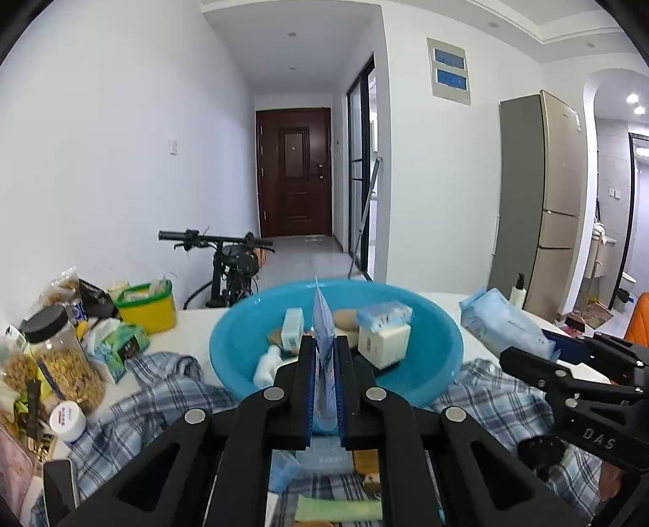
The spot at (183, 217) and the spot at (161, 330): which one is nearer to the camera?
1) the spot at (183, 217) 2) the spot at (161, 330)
2)

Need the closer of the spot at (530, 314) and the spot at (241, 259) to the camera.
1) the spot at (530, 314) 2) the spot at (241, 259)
1)

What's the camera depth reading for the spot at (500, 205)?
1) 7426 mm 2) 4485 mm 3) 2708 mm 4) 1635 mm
4)

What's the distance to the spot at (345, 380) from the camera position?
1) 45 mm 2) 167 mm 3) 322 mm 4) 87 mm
4)

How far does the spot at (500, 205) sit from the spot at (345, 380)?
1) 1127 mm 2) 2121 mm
2)

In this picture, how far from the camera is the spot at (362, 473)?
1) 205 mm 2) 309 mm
1)

